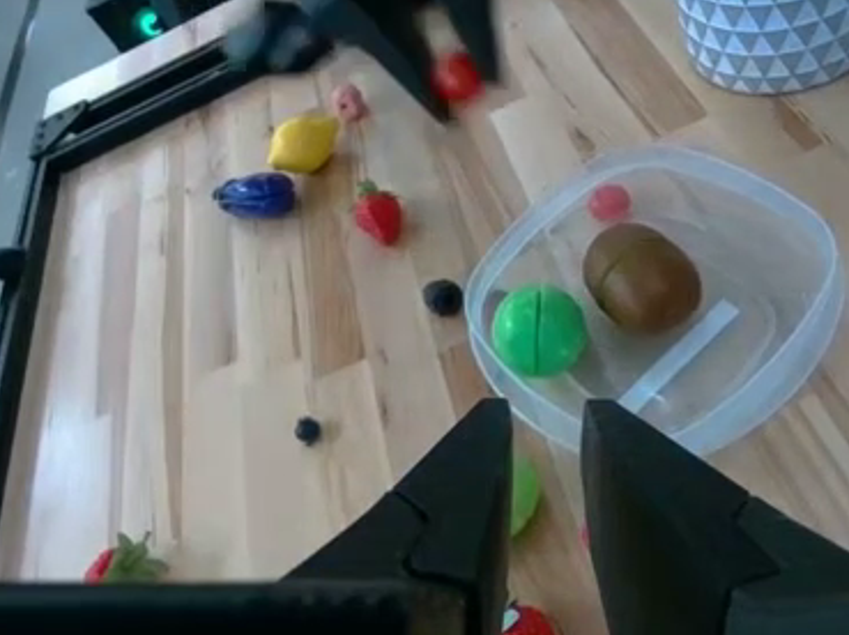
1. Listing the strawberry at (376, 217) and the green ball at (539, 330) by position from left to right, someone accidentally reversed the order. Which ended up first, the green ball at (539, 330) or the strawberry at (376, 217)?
the green ball
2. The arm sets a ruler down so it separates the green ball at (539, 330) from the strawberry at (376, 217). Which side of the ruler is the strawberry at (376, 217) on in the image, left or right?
left
